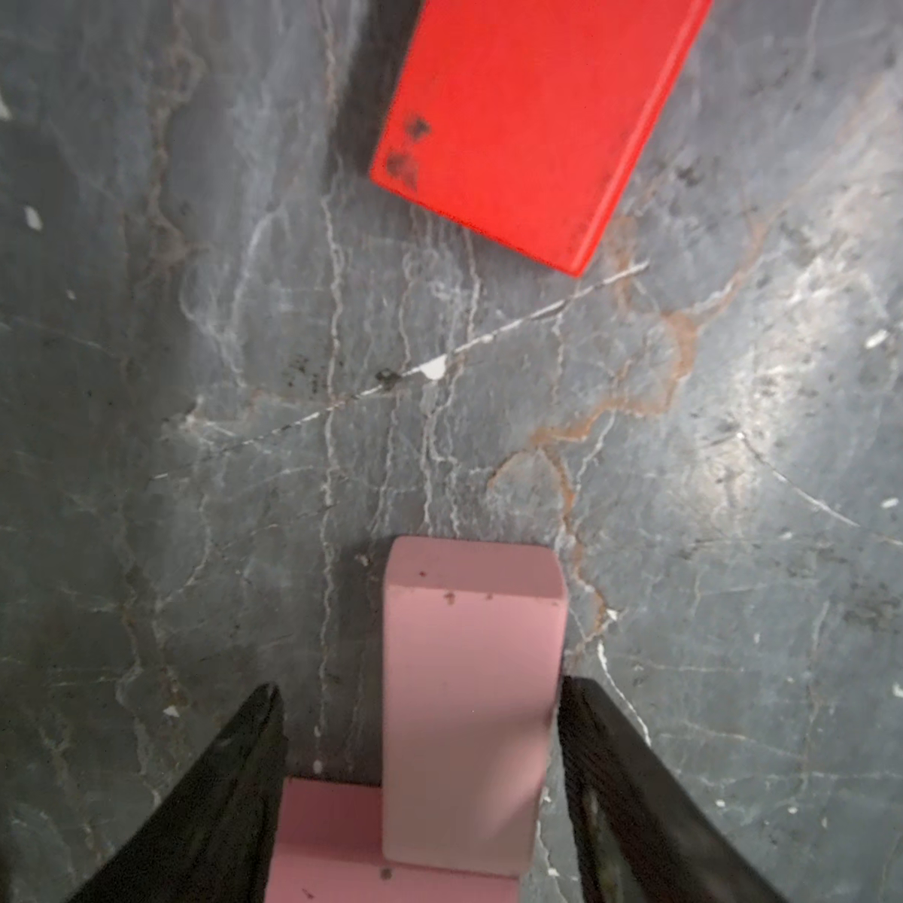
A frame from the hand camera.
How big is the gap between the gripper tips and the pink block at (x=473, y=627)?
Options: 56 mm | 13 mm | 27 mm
27 mm
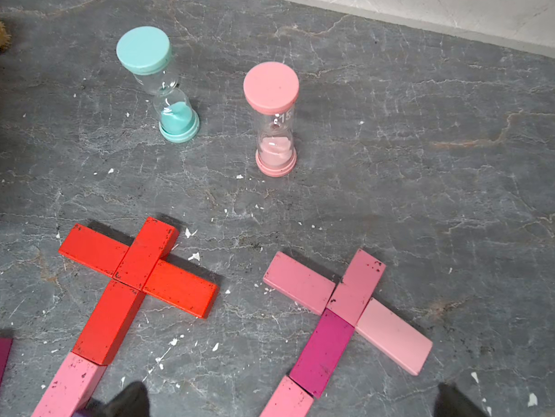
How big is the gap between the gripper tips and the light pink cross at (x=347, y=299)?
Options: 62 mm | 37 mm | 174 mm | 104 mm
174 mm
